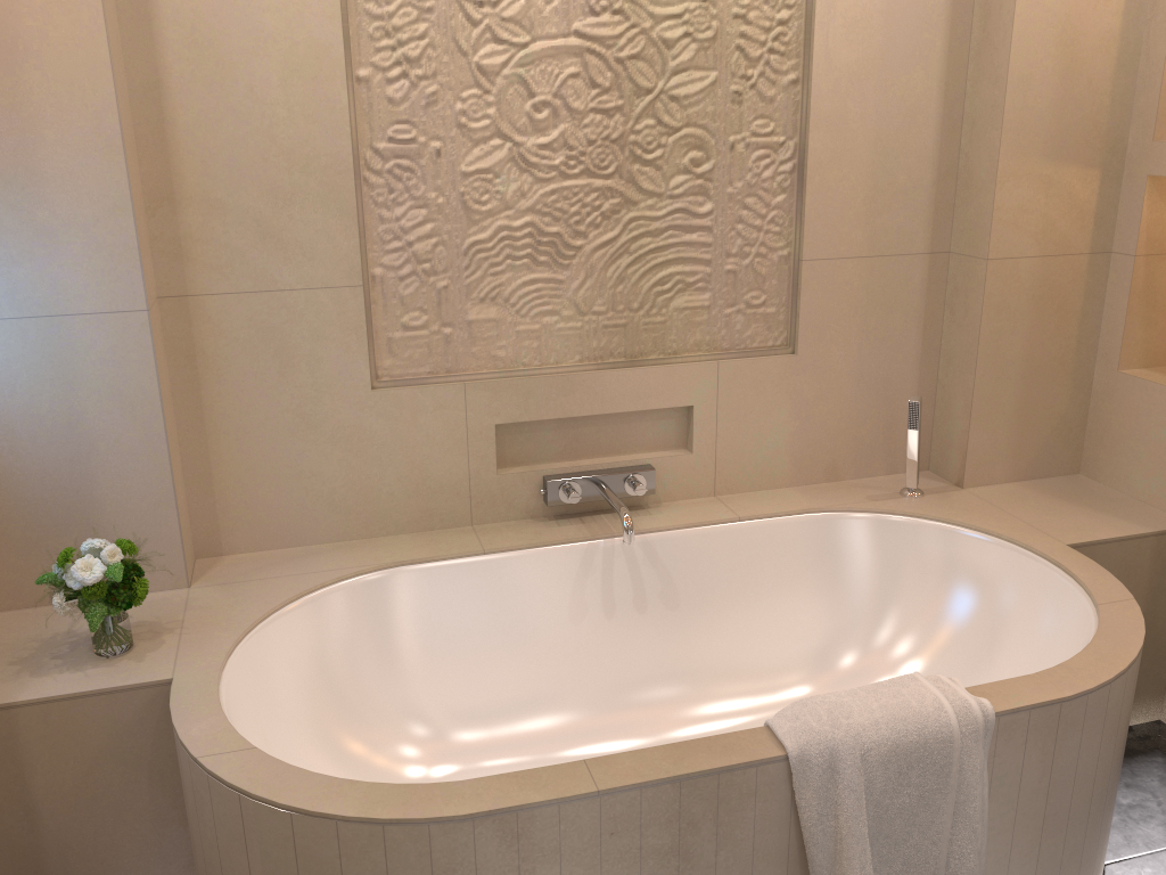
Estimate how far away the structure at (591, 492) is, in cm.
241.3
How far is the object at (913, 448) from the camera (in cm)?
256.2
